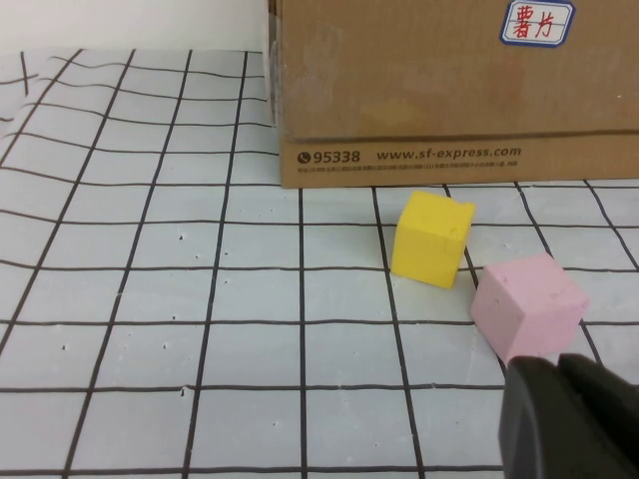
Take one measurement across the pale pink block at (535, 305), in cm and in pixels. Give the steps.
True size ≈ 5.6 cm
Edges: (473, 319), (586, 295)
Size in the image = √((586 − 473)² + (319 − 295)²) = 116 px
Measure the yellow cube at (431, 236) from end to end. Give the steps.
True size ≈ 4.9 cm
Edges: (419, 281), (442, 197)
Size in the image = √((442 − 419)² + (281 − 197)²) = 87 px
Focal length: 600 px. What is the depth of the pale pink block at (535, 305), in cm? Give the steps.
Distance from the camera = focal length × true size ÷ size in the image = 600 × 5.6 ÷ 116 = 29.0 cm
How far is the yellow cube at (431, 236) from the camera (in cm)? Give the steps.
Distance from the camera = focal length × true size ÷ size in the image = 600 × 4.9 ÷ 87 = 33.8 cm
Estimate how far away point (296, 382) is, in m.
0.287
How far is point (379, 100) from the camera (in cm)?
35.8
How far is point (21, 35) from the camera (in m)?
0.540
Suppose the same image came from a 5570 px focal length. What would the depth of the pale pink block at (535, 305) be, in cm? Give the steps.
Distance from the camera = focal length × true size ÷ size in the image = 5570 × 5.6 ÷ 116 = 268.9 cm
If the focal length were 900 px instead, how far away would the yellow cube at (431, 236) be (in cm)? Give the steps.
Distance from the camera = focal length × true size ÷ size in the image = 900 × 4.9 ÷ 87 = 50.7 cm
